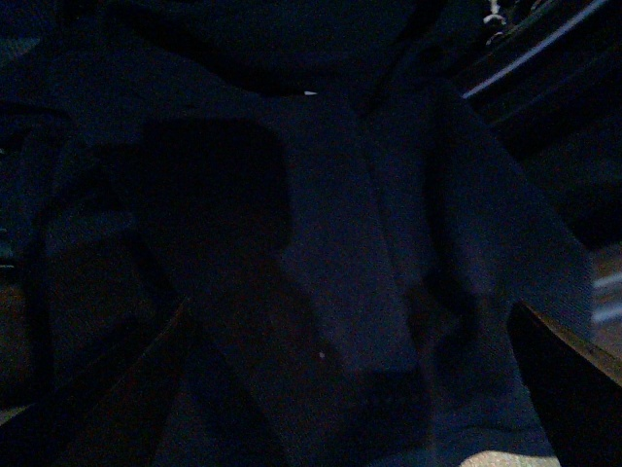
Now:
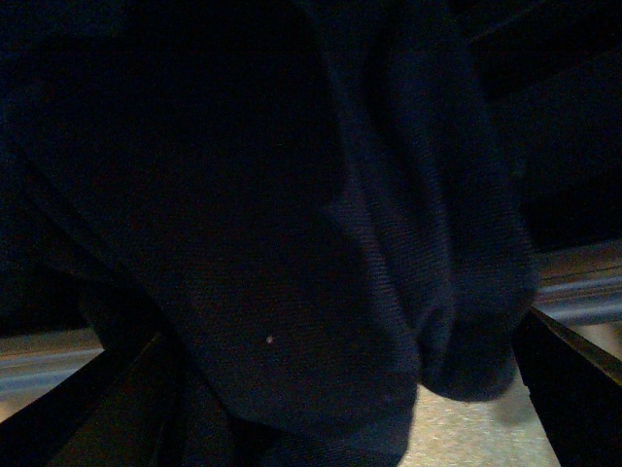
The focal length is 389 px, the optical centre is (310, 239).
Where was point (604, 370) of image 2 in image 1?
on the gripper
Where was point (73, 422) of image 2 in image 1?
on the gripper
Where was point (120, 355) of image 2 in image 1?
on the gripper
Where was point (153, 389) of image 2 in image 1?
on the gripper
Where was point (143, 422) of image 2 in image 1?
on the gripper
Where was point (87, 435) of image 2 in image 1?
on the gripper
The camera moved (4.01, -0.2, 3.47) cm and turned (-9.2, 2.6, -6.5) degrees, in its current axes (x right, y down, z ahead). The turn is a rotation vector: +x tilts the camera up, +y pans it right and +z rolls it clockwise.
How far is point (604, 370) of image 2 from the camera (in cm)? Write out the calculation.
Same point in image 1: it moves with the camera, so can't triangulate
Estimated depth ≈ 7.1 cm
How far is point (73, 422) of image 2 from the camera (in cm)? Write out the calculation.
Same point in image 1: it moves with the camera, so can't triangulate
Estimated depth ≈ 6.2 cm
